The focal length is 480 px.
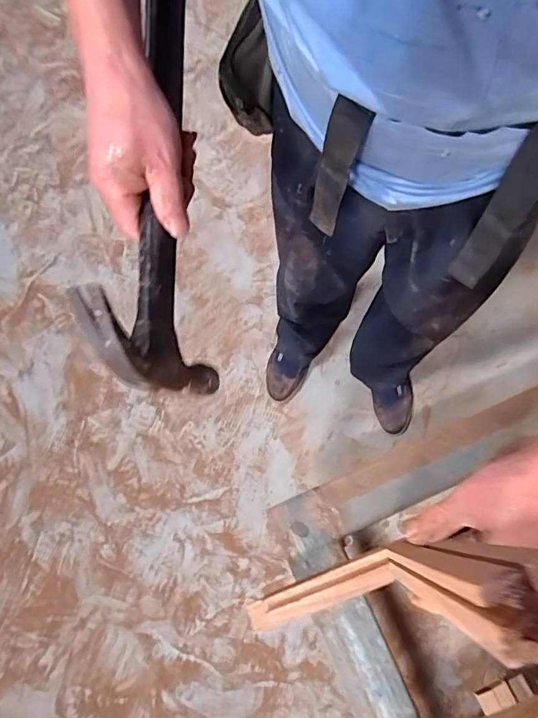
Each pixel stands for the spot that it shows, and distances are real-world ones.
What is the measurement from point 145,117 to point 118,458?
0.993m

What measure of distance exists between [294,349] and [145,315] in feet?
2.661

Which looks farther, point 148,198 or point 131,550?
point 131,550

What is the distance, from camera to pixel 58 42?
5.397ft

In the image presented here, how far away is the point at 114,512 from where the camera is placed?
3.883 feet

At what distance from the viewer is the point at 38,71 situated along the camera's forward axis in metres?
1.598

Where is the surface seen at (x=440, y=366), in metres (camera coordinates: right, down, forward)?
(0.444, 0.025, 1.199)

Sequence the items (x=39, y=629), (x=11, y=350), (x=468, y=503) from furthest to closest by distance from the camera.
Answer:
(x=11, y=350) → (x=39, y=629) → (x=468, y=503)

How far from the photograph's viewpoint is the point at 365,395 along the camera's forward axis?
121.0cm

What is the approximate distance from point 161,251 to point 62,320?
1.059 meters

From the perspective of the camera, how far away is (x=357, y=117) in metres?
0.375

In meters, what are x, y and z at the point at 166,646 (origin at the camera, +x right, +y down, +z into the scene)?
(-0.233, 0.665, 1.068)

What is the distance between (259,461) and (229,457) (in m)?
0.075

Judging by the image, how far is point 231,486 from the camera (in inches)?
46.22

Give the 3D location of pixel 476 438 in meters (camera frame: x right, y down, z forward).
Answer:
(0.214, 0.083, 0.469)

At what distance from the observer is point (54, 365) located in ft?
4.336

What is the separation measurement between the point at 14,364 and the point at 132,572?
620 millimetres

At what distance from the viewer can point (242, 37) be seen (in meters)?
0.537

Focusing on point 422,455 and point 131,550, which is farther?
point 131,550

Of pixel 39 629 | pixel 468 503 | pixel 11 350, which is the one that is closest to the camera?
pixel 468 503

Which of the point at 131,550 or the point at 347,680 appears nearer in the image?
the point at 347,680

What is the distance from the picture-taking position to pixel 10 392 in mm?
1313

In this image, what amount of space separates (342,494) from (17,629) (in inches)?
40.84
